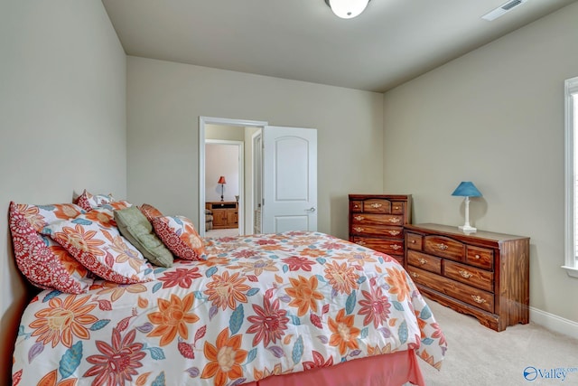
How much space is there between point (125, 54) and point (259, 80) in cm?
159

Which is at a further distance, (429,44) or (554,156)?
(429,44)

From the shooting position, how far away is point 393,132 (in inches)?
169

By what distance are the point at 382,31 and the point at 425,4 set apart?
17.9 inches

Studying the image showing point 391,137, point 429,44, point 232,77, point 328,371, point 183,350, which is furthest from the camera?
point 391,137

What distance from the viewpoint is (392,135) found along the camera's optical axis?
4.30m

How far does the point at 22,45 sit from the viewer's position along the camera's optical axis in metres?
1.21

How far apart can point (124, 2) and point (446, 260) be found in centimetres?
379

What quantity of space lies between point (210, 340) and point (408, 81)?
13.5ft

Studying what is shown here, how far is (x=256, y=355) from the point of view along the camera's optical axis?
1.33 meters

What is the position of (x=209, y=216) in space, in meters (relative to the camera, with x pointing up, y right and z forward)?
(-0.62, -2.10, 7.23)

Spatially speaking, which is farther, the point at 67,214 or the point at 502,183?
the point at 502,183

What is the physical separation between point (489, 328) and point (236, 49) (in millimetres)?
3669

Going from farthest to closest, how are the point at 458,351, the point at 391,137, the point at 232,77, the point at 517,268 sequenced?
the point at 391,137 > the point at 232,77 > the point at 517,268 > the point at 458,351

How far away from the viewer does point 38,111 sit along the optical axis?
1.33 meters

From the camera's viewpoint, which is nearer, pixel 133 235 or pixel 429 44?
pixel 133 235

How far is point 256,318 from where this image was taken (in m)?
1.36

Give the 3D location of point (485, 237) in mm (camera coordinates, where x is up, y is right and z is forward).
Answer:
(-410, 1819, 2547)

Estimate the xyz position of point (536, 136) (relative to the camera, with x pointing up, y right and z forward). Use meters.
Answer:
(0.52, 2.26, 2.51)

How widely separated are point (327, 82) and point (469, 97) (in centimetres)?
182

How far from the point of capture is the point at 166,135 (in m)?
3.36

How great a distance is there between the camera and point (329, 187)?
13.6 ft

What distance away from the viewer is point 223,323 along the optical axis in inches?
51.3
